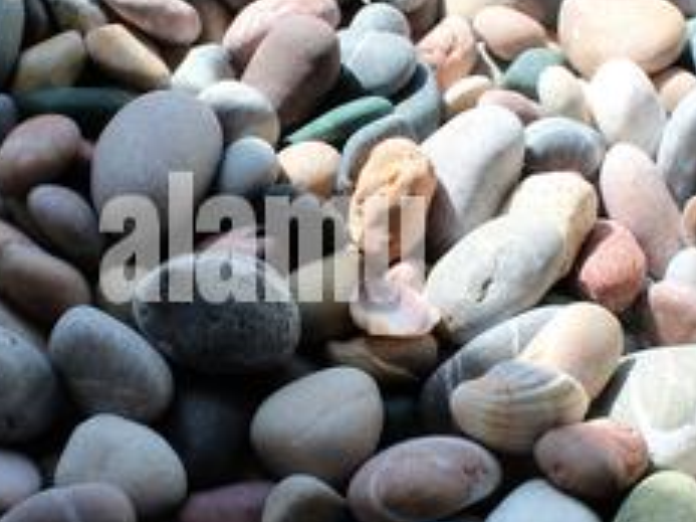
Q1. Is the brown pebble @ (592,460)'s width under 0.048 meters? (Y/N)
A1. Y

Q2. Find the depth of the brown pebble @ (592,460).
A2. 0.569 meters

